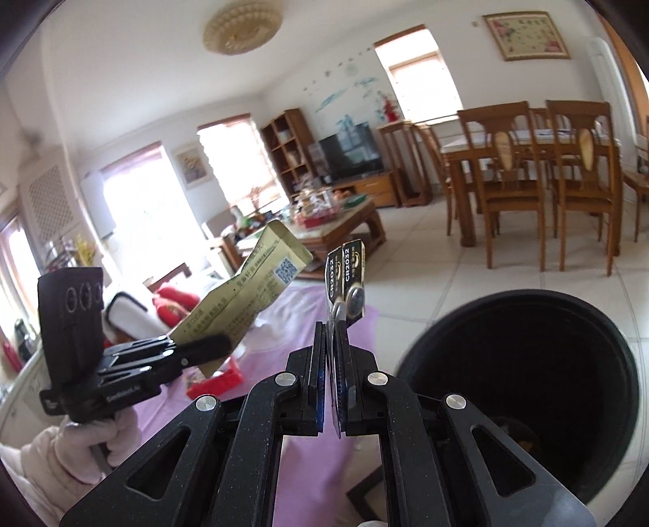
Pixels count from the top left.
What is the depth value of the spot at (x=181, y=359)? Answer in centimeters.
Looks like 17.8 centimeters.
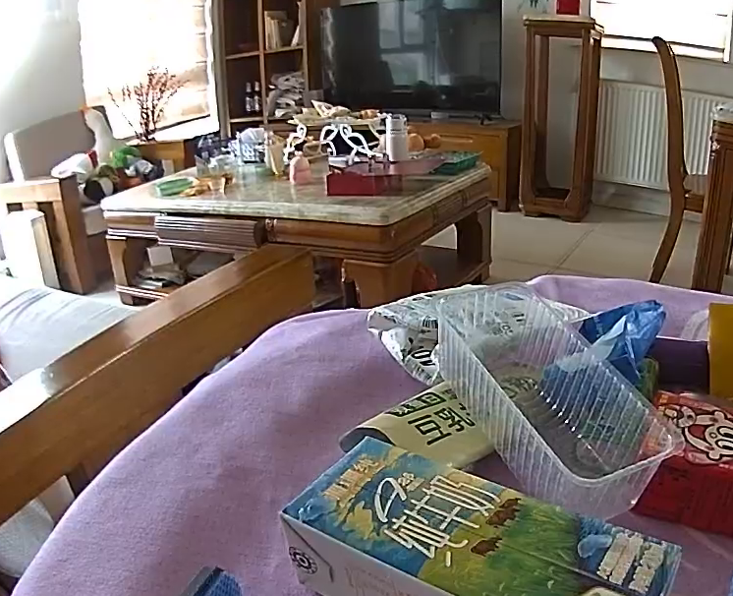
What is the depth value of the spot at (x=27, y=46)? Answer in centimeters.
Looks like 301.3 centimeters.
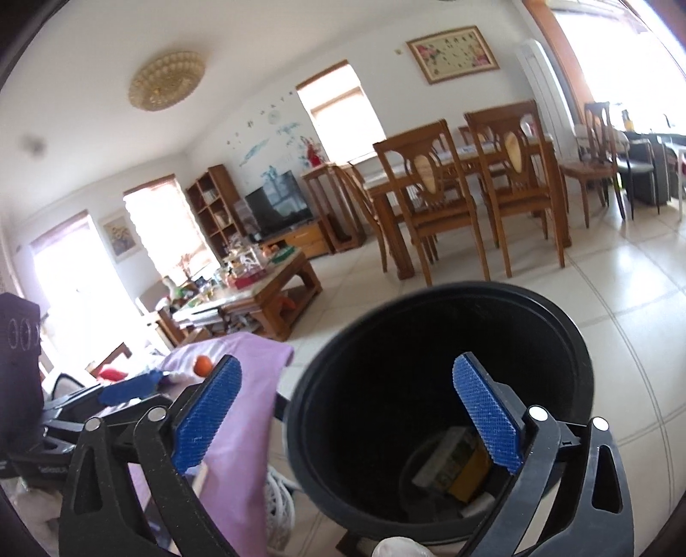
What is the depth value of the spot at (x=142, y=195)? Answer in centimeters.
Looks like 329.2 centimeters.
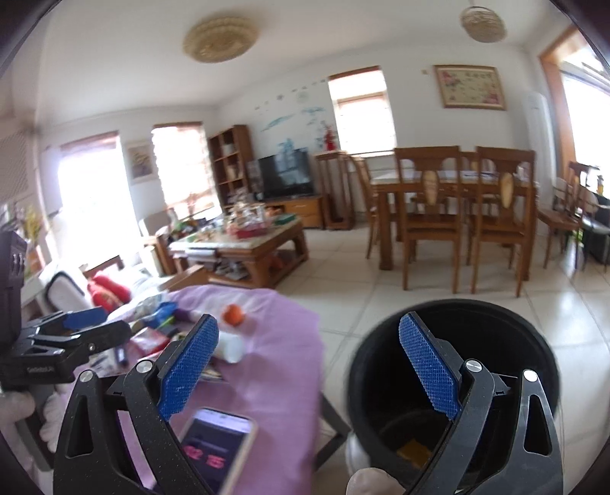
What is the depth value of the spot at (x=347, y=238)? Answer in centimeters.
Looks like 301.7 centimeters.
